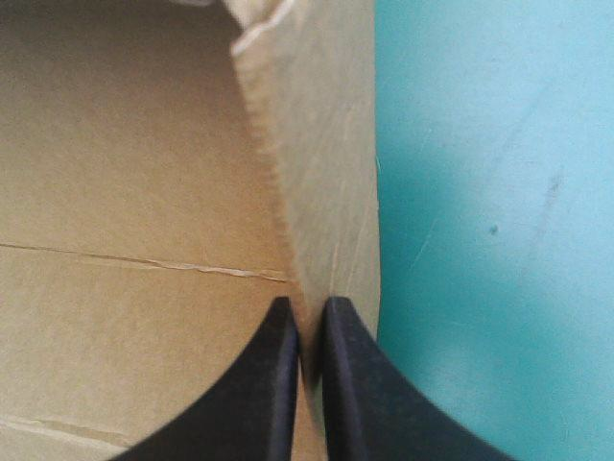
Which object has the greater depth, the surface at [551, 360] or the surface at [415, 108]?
The surface at [415, 108]
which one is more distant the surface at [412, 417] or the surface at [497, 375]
The surface at [497, 375]
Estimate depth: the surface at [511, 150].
25.7 centimeters
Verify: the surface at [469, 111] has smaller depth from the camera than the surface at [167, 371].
No
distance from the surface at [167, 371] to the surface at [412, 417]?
15.7 centimeters
